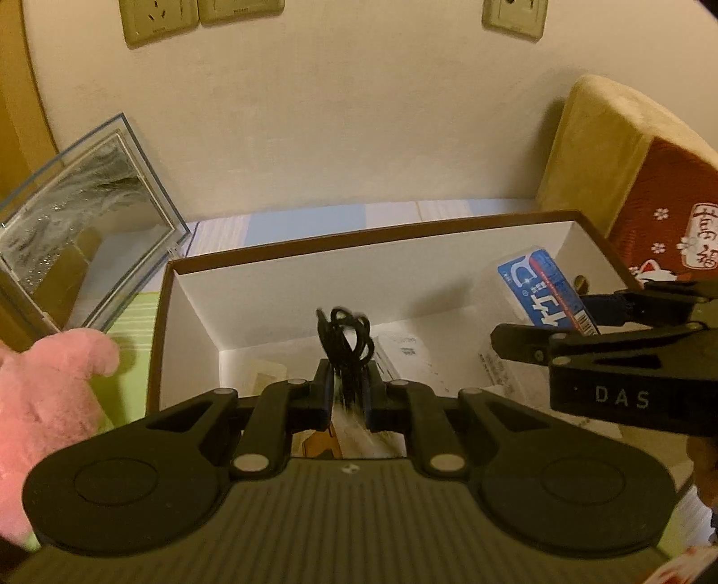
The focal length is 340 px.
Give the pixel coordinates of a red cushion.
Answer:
[651,180]

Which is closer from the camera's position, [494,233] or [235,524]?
[235,524]

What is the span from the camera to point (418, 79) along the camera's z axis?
1.026ft

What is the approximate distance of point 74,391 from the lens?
0.165m

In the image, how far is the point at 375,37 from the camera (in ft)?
0.894

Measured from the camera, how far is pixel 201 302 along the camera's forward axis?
228 mm

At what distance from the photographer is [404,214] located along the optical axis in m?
0.414

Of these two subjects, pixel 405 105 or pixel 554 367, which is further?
pixel 405 105

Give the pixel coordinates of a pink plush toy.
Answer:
(45, 395)

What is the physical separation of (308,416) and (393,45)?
0.347 metres

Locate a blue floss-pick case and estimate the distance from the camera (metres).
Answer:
[545, 292], 0.159 metres

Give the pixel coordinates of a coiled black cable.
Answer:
(344,342)

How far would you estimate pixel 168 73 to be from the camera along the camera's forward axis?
10.11 inches

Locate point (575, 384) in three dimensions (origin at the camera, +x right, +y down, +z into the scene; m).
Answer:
(0.074, 0.033, 0.089)

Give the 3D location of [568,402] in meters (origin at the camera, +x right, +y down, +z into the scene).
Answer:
(0.075, 0.040, 0.091)

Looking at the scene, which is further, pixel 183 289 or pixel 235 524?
pixel 183 289

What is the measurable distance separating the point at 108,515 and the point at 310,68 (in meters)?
0.365

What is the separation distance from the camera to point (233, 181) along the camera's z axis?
0.372 m

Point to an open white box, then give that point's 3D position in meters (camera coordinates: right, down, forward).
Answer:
(287, 288), at (-0.045, 0.002, 0.236)

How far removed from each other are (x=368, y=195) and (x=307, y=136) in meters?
0.115

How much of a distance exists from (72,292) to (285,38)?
1.076 ft

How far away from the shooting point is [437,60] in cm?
29.6
